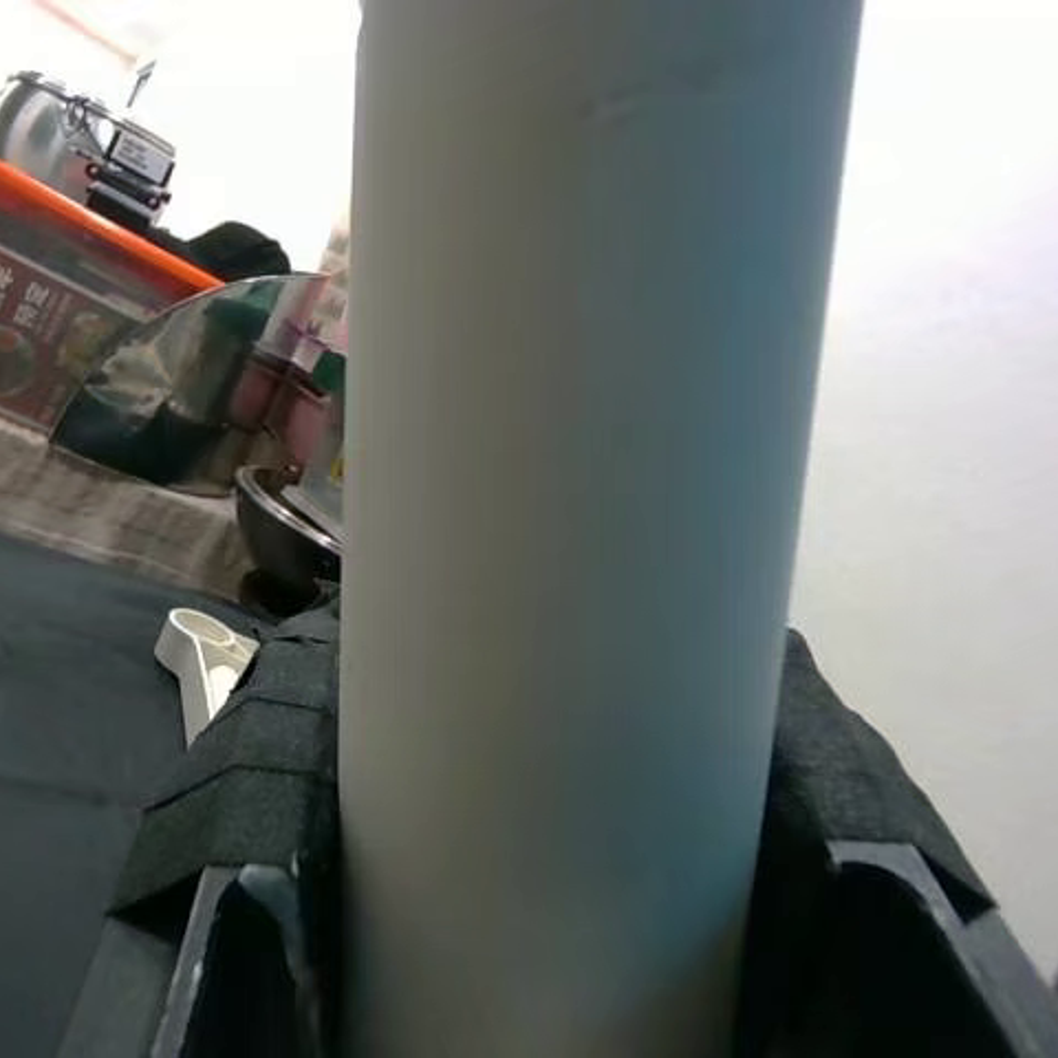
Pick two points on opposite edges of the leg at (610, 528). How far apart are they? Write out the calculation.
True size ≈ 3.2 cm
Edges: (345, 520), (797, 535)
Apparent size = sqrt((797 - 345)^2 + (535 - 520)^2) = 452 px
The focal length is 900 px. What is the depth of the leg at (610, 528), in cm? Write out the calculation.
Depth = focal length * true size / apparent size = 900 * 3.2 / 452 = 6.4 cm
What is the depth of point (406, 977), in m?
0.063
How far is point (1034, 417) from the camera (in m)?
0.756
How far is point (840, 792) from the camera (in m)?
0.063
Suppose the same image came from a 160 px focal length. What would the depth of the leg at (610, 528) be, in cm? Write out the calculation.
Depth = focal length * true size / apparent size = 160 * 3.2 / 452 = 1.1 cm
